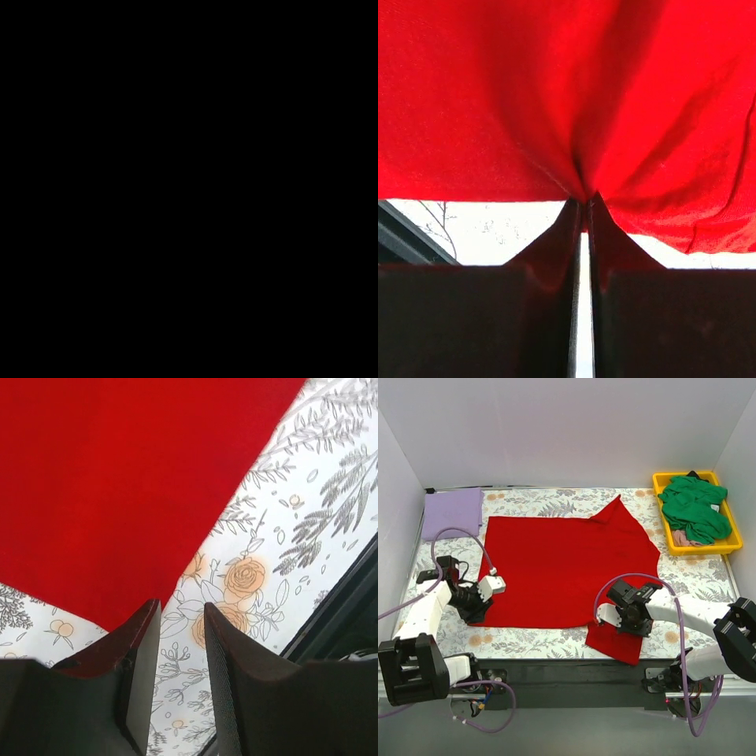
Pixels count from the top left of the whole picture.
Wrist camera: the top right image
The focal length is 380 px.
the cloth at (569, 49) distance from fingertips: 0.068m.
